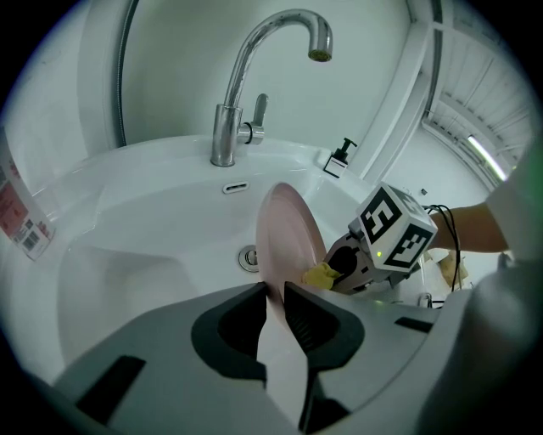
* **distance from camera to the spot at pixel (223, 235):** 0.264 meters
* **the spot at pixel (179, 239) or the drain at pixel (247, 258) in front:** the spot at pixel (179, 239)
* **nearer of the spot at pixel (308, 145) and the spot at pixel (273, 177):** the spot at pixel (273, 177)
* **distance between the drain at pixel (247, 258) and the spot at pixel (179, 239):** 0.140 meters
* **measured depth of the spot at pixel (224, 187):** 0.214 meters
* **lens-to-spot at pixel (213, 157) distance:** 0.217 meters
